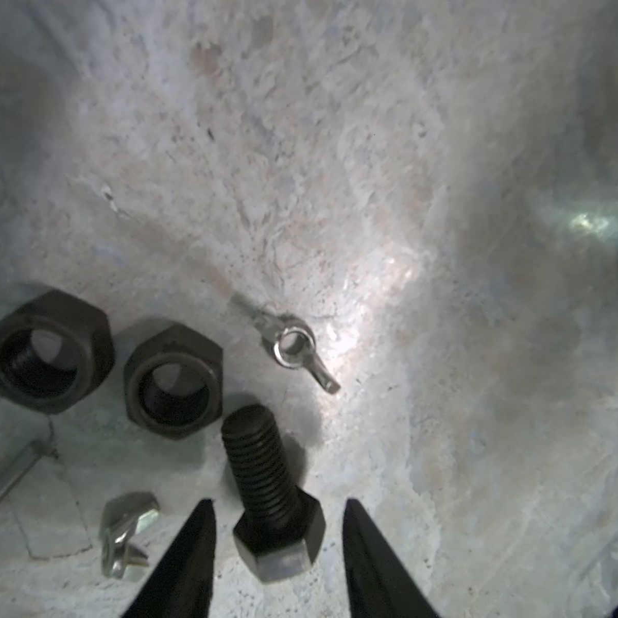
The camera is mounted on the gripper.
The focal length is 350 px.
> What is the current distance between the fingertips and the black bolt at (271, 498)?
0.4 centimetres
